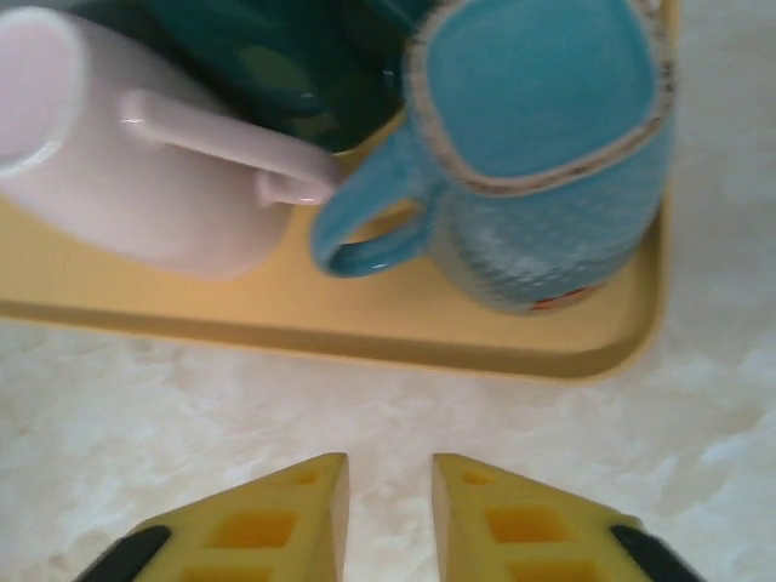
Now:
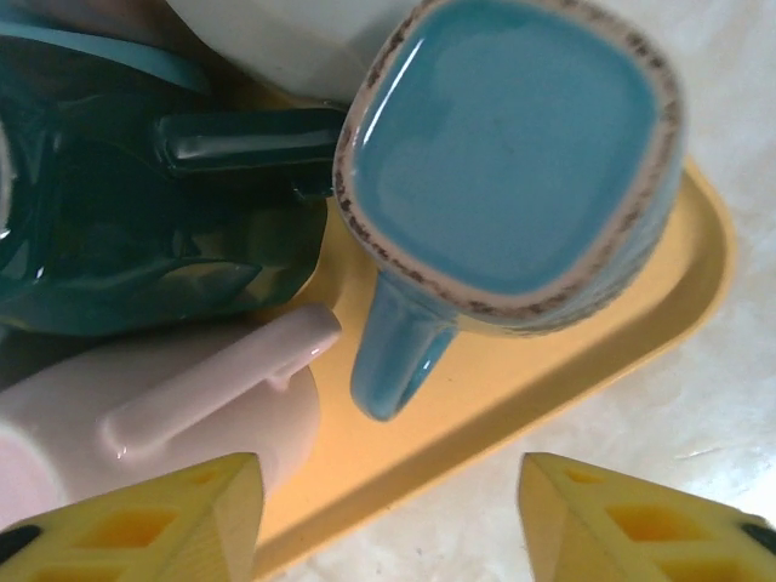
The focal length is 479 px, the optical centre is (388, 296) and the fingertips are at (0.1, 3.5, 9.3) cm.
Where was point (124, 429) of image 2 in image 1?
[145, 108]
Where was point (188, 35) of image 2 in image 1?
out of view
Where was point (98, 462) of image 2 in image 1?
[112, 111]
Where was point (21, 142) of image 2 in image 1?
out of view
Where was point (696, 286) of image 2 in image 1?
[603, 359]
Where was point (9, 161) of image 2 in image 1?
out of view
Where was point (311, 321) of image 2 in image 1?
[322, 166]
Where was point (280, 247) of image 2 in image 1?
[345, 107]
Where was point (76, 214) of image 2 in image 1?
out of view
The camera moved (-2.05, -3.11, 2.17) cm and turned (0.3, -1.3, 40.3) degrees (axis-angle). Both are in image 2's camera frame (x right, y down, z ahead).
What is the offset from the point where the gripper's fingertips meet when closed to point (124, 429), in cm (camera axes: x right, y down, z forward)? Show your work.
In image 1: (145, 108)
Lens distortion: small
Corrected for the turn = (145, 108) rotated by (-0.3, 1.3, -40.3) degrees = (96, 308)
Parallax in y = 308 - 429 = -121 px
Pixels from centre = 308 - 296 = 12 px
Depth = (focal length · move down - pixels from centre · move ahead) / parallax = (479 · (-3.11) - 12 · 2.17) / (-121) = (-1489.69 - 26.04) / (-121) = -1515.73 / (-121) = 12.5 cm
Right of the camera = (x - centre x) · depth / focal length = (124 - 388) · 12.5 / 479 = -6.9 cm
Down from the camera = (y - centre y) · depth / focal length = (429 - 296) · 12.5 / 479 = 3.5 cm
Offset = (right, down, depth) - fingertips = (-6.9, 3.5, 12.5) - (0.1, 3.5, 9.3) = (-7.0, 0.0, 3.2) cm
Would closing now pinch that exact spot? no
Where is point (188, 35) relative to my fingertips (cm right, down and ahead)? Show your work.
In image 1: out of view, so can't triangulate
Estimated depth ≈ 15.6 cm
Right of the camera = (x - centre x) · depth / focal length = (188 - 388) · 15.6 / 479 = -6.5 cm
Down from the camera = (y - centre y) · depth / focal length = (35 - 296) · 15.6 / 479 = -8.5 cm
Offset = (right, down, depth) - fingertips = (-6.5, -8.5, 15.6) - (0.1, 3.5, 9.3) = (-6.6, -12.0, 6.3) cm
Would closing now pinch that exact spot? no
